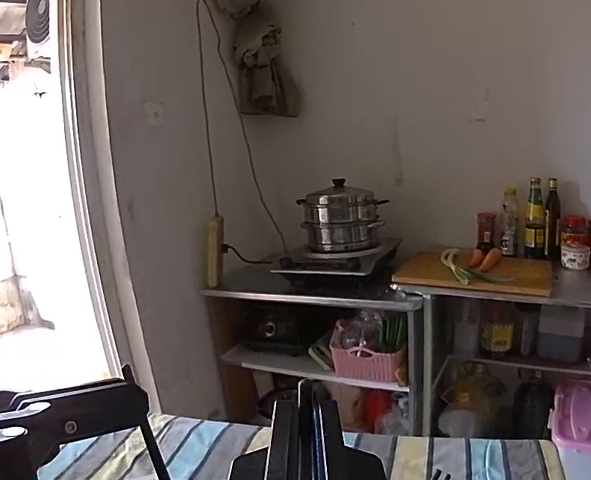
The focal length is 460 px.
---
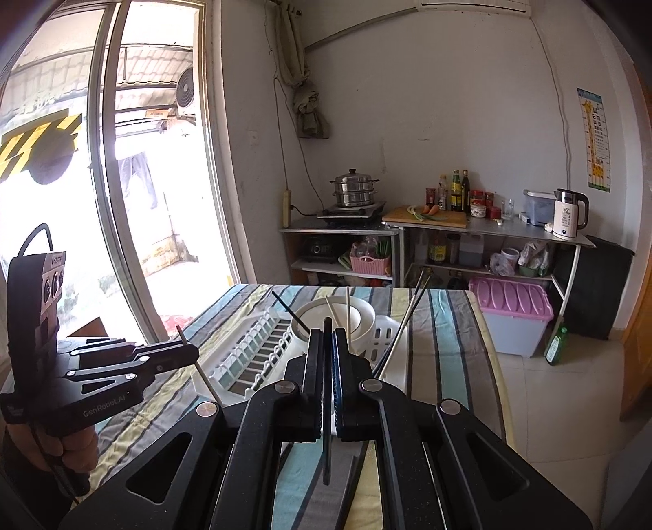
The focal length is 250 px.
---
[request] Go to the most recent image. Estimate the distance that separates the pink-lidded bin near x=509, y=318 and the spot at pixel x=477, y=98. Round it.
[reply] 119 centimeters.
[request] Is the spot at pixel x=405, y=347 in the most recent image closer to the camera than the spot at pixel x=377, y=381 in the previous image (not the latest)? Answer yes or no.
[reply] Yes.
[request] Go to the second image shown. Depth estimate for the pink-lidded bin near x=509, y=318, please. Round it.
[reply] 93 centimeters.
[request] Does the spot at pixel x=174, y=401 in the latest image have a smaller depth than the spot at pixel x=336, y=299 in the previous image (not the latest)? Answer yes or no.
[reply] Yes.
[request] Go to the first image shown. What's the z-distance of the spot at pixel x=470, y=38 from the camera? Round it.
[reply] 125 centimeters.
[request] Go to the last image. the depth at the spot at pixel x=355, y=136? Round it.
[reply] 134 centimeters.
